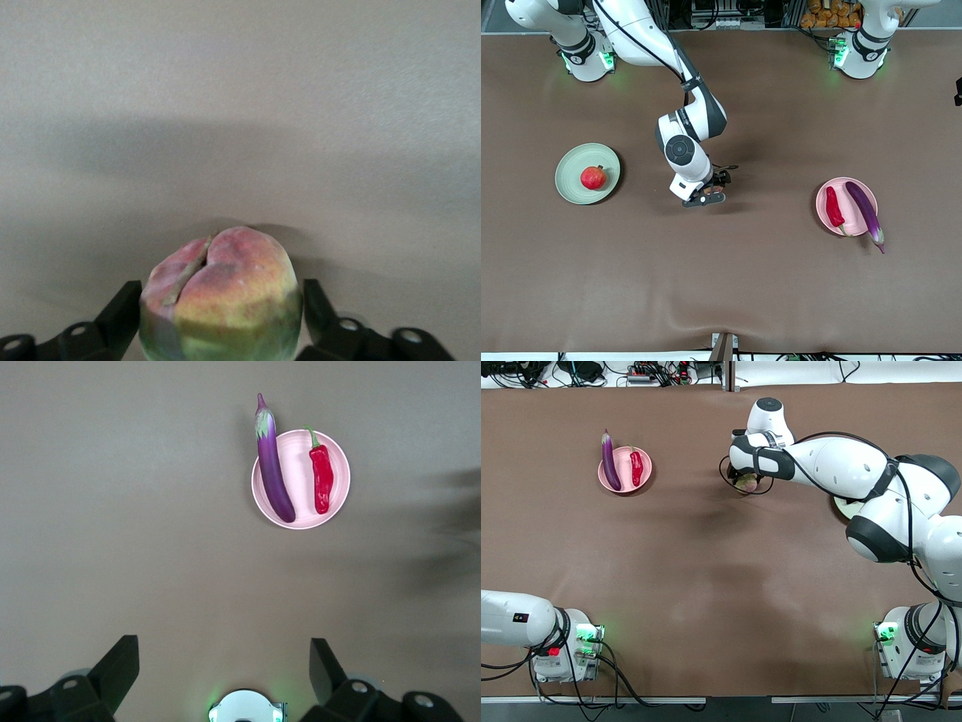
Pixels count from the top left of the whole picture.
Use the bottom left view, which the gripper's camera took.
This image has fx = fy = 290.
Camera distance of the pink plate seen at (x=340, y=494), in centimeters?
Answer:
59.5 cm
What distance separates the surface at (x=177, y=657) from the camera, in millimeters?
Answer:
723 mm
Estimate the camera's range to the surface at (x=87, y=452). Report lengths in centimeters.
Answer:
62.0 cm
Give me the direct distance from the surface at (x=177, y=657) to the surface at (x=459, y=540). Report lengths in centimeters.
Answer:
70.1 cm
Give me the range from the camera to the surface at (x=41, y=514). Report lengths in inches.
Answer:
25.8 in
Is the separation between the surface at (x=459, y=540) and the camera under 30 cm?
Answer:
No
